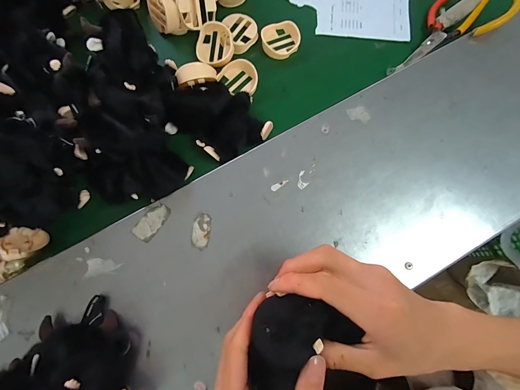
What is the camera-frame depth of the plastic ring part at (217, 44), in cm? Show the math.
Edges: (215, 21), (215, 67)
Actual size parallel to the image plane: about 6.8 cm
Size in the image = 67 - 21 = 46 px
Focal length: about 280 px
Distance = focal length * actual size / size in the image = 280 * 6.8 / 46 = 41.4 cm
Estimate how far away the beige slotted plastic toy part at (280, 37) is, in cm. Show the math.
Edges: (260, 37), (301, 37)
Actual size parallel to the image plane: about 6.0 cm
Size in the image = 301 - 260 = 41 px
Distance = focal length * actual size / size in the image = 280 * 6.0 / 41 = 41.0 cm
